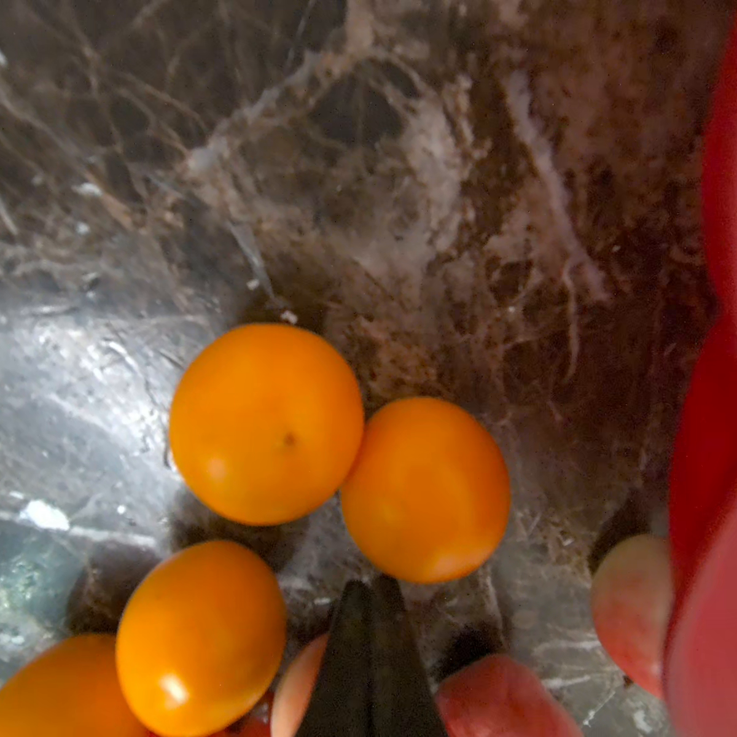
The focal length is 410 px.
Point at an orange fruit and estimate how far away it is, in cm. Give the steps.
Pixel: (267, 405)
Edges: (179, 385), (352, 461)
Span in the image = sqrt((352 - 179)**2 + (461 - 385)**2) = 189 px
Real span ~ 3.0 cm
Distance from the camera = focal length * real span / span in the image = 410 * 3.0 / 189 = 6.5 cm
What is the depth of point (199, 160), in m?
0.073
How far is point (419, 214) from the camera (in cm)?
8.1
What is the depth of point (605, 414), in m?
0.103
